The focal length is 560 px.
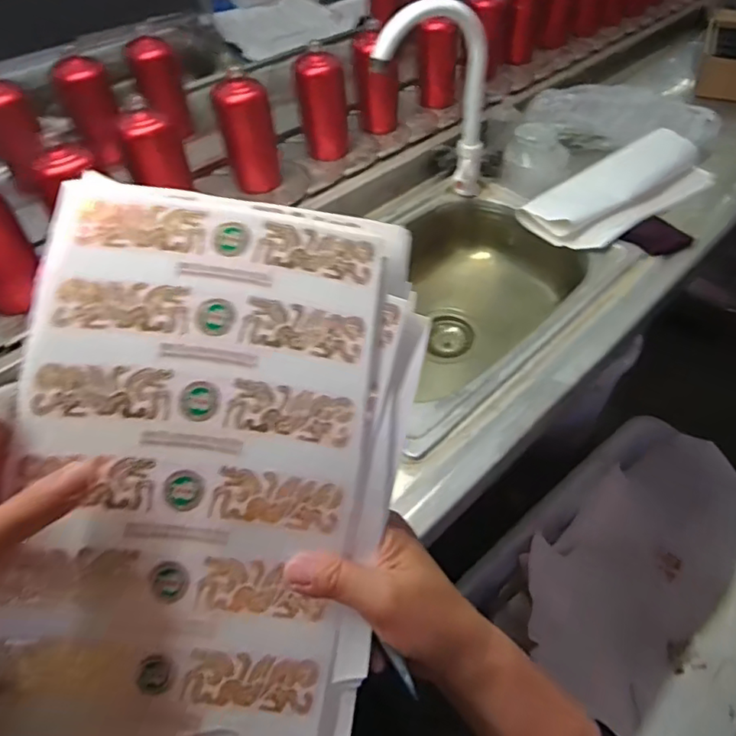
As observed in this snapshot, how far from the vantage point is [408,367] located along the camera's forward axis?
0.353 m

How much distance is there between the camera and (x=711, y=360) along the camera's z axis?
1.509m

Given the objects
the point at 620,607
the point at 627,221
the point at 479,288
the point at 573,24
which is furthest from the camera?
the point at 573,24

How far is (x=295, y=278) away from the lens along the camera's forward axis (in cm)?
34.6

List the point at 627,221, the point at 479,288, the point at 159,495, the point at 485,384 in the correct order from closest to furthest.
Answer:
the point at 159,495
the point at 485,384
the point at 627,221
the point at 479,288

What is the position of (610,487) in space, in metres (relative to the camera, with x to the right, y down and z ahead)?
(0.478, 0.231, 1.111)

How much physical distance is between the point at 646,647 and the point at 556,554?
0.644 feet

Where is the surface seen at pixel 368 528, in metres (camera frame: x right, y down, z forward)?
(0.001, 0.092, 0.347)

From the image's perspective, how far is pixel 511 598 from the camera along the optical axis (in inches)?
39.06

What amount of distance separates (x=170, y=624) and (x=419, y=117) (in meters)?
0.953

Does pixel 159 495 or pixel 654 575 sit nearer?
pixel 159 495

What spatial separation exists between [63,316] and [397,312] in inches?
7.50

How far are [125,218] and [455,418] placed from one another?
1.338ft

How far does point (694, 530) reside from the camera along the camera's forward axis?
1.049 meters

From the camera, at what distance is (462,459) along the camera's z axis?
604mm

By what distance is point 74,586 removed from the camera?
334 mm

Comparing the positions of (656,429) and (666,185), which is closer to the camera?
(666,185)

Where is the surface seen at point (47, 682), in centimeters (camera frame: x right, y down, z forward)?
(-16.8, 16.4, 34.0)

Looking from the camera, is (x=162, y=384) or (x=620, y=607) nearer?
(x=162, y=384)

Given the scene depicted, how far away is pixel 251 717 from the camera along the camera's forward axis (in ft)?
1.125

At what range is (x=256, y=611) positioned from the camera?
1.116ft

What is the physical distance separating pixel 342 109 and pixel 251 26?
0.804 meters

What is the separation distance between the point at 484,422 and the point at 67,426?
422mm
